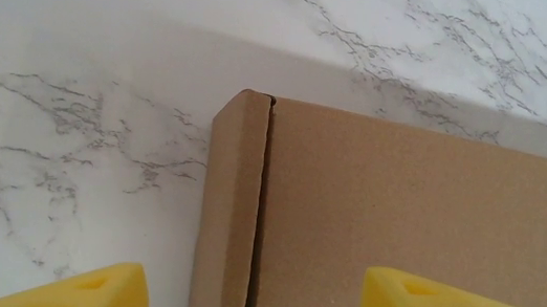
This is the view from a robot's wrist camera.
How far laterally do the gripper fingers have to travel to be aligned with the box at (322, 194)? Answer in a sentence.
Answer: Relative to the jaws, the side-to-side position of the box is 0.8 inches right.
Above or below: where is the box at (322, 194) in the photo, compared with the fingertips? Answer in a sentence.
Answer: The box at (322, 194) appears above the fingertips in the photo.
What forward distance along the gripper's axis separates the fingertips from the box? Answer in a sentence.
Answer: Measured along the approach axis, the fingertips are short of the box by 1.6 inches.
